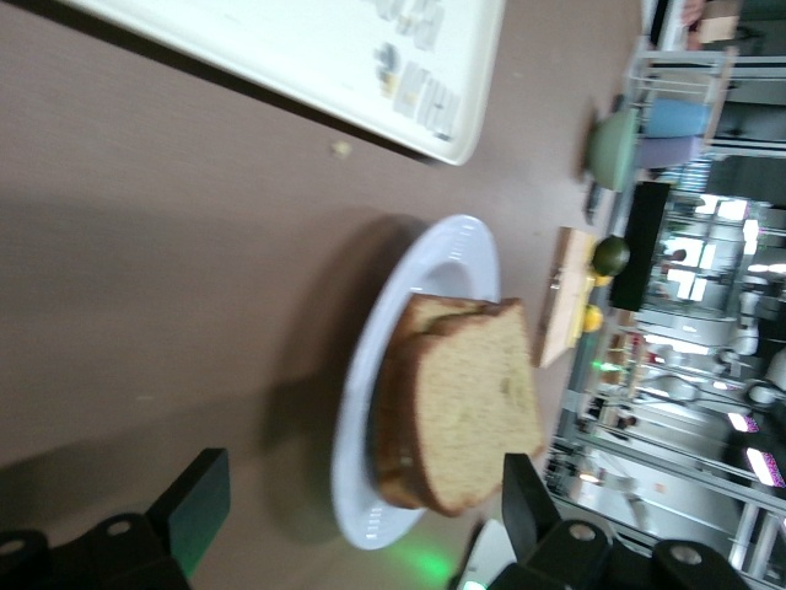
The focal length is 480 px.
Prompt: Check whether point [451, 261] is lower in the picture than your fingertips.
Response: Nope

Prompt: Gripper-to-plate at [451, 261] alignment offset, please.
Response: Right by 1.8 in, then up by 2.9 in

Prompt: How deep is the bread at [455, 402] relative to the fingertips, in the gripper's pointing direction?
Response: About 4.2 in

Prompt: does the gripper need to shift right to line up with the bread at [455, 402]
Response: Yep

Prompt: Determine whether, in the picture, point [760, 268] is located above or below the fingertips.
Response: Above

